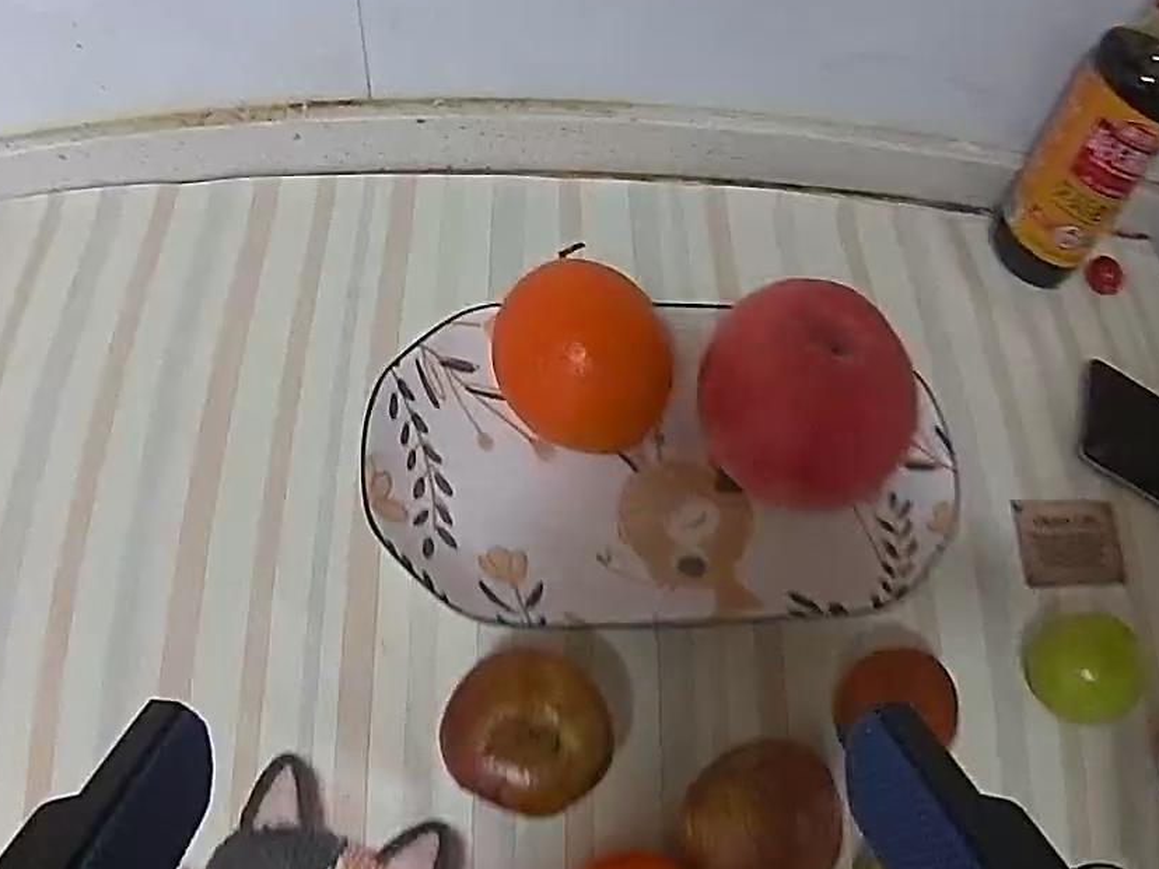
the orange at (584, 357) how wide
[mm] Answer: 77mm
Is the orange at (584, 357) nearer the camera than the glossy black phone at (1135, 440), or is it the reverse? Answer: the orange
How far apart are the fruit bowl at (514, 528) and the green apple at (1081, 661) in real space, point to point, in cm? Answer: 26.6cm
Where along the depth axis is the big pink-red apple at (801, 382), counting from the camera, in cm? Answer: 32.5cm
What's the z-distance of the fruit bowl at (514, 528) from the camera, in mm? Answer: 373mm
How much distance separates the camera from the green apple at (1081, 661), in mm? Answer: 323mm
